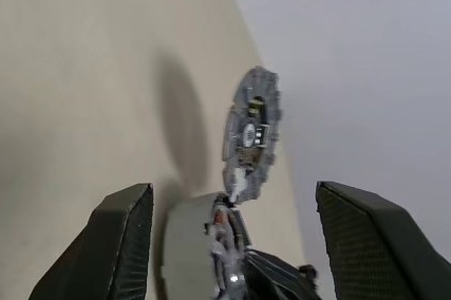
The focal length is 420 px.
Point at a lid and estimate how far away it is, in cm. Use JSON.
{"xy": [250, 131], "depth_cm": 23.0}
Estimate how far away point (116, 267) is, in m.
0.070
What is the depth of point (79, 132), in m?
0.148
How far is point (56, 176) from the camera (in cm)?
12.9
